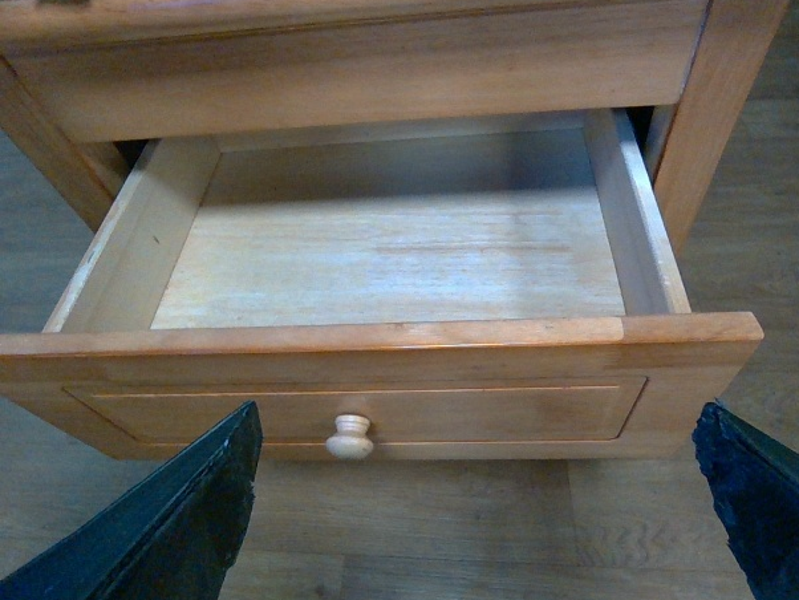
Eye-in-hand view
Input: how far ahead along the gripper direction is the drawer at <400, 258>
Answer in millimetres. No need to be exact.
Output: About 275 millimetres.
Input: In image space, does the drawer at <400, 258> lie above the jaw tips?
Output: Yes.
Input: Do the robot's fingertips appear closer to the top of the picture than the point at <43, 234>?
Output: No.
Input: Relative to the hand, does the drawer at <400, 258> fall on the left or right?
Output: Left.
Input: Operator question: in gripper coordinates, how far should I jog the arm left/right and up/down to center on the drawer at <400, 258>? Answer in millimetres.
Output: Left by 27 millimetres; down by 100 millimetres.
